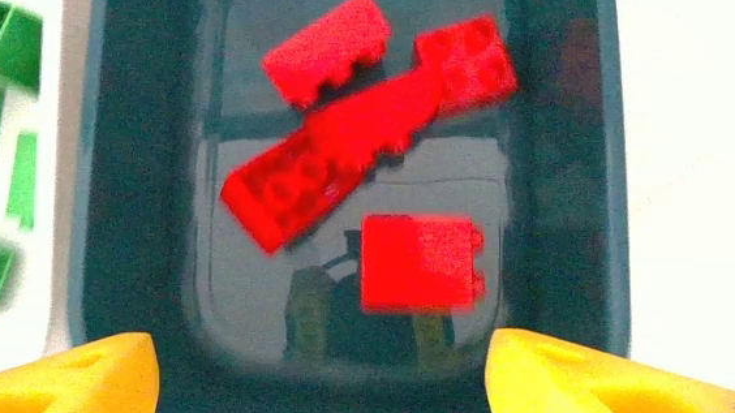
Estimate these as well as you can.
<question>How far must the arm move sideways so the gripper is aligned with the dark teal tub located at <95, 112> in cm?</question>
<answer>left by 7.1 centimetres</answer>
<question>vertical offset, wrist-cam image, gripper line to the dark teal tub located at <95, 112>
Measure in cm.</question>
<answer>up by 1.5 centimetres</answer>
